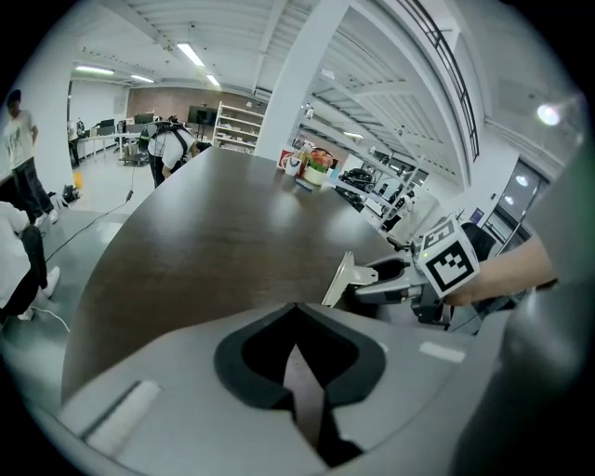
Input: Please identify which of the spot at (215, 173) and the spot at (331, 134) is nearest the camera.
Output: The nearer one is the spot at (215, 173).
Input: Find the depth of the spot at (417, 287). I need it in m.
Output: Estimated at 0.162 m.
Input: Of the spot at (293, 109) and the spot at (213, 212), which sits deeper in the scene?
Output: I think the spot at (293, 109).
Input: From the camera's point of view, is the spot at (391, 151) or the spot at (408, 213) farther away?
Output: I'd go with the spot at (408, 213).
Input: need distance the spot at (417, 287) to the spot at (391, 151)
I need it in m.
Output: ~2.654 m
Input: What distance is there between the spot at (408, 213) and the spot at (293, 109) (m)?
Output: They're about 4.727 m apart.
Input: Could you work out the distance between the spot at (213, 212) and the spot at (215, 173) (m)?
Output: Around 0.248 m.
